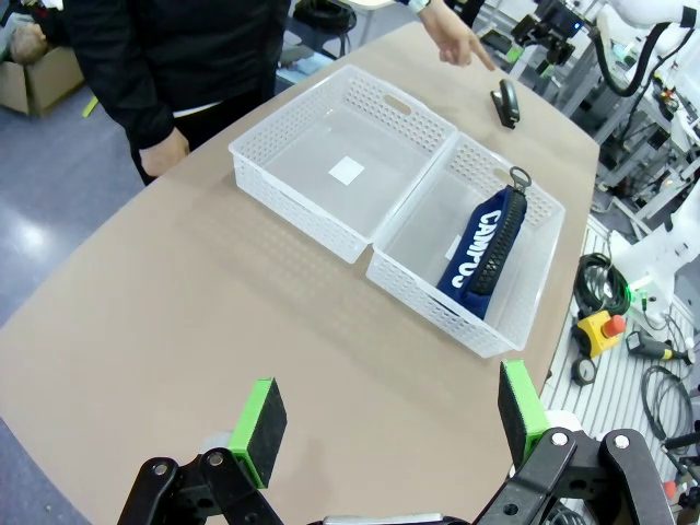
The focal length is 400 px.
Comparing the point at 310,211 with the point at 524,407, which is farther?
the point at 310,211

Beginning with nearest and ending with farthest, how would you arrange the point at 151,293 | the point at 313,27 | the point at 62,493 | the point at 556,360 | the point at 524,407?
1. the point at 524,407
2. the point at 62,493
3. the point at 151,293
4. the point at 556,360
5. the point at 313,27

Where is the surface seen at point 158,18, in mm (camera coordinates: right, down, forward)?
(-265, -345, 422)

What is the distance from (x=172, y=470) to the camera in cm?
8.8

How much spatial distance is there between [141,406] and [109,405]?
0.04 m

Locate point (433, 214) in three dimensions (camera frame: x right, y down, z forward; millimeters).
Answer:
(124, -81, 585)

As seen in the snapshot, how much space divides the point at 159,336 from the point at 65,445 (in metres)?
0.17

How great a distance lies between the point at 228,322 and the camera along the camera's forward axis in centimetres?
43.2

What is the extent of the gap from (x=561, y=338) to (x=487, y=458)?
39.1cm

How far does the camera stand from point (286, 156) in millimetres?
564

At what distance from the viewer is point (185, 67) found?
1.738 feet

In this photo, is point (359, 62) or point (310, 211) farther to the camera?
point (359, 62)

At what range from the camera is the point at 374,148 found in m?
0.62

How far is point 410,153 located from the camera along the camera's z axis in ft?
2.08

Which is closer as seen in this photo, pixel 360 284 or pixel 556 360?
pixel 360 284

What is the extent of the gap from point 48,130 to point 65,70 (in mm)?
333

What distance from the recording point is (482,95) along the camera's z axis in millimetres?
805

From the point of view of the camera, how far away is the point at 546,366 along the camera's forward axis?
512mm

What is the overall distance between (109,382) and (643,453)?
449mm

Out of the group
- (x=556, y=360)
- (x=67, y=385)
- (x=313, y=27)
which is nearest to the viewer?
(x=67, y=385)

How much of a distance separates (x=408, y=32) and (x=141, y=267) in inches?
32.95

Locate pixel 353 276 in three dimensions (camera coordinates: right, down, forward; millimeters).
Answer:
(4, 9, 501)

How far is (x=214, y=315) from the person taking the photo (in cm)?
43.2
